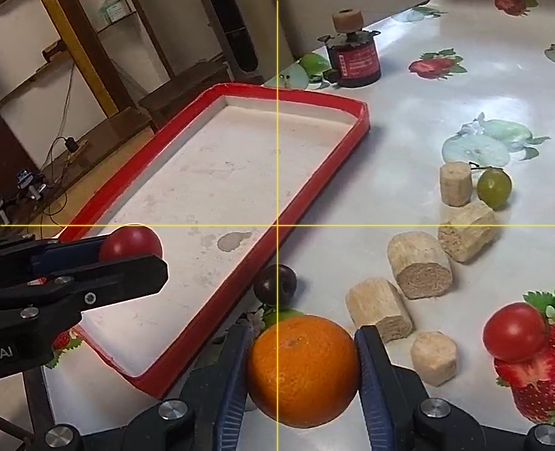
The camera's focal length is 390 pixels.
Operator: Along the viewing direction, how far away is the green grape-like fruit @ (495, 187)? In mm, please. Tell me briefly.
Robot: 236 mm, roughly.
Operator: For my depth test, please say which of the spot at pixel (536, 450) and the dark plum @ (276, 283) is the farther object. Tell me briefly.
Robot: The dark plum @ (276, 283).
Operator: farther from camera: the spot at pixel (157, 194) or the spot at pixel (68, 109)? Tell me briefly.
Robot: I'd go with the spot at pixel (68, 109).
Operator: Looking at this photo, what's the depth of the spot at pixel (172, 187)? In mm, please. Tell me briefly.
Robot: Approximately 382 mm.
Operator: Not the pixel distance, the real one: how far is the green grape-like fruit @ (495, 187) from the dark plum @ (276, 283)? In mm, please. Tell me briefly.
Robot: Close to 163 mm.
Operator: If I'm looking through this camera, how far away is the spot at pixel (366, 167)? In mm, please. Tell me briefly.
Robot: Around 323 mm.
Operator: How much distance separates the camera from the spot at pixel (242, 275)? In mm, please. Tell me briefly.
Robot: 254 mm, roughly.
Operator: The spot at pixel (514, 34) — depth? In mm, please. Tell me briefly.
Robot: That's 424 mm.
